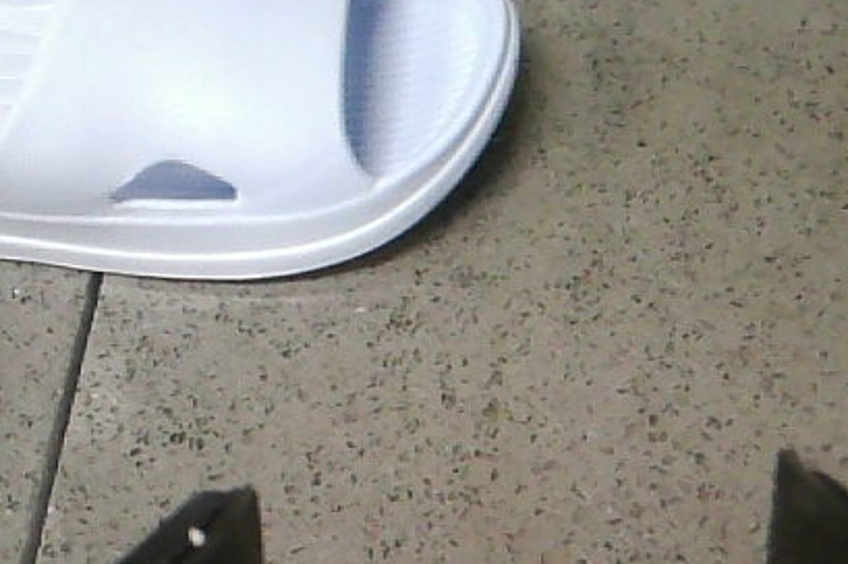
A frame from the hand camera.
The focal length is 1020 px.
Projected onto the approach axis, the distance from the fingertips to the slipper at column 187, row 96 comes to 16.3 cm.
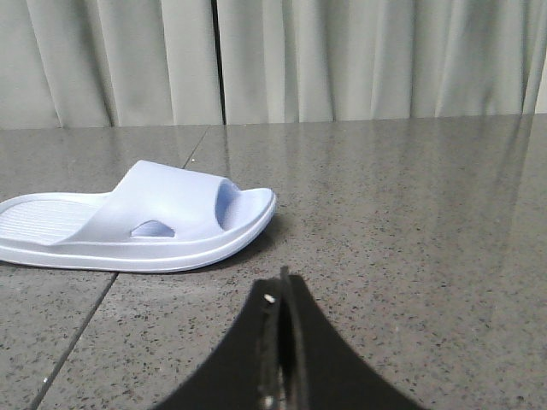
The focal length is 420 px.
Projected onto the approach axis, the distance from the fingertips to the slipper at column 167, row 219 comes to 18.4 cm.
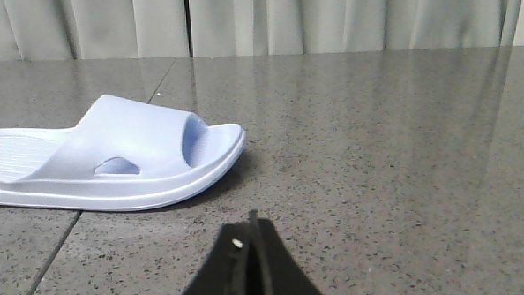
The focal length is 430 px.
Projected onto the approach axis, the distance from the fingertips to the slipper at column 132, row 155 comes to 18.5 cm.
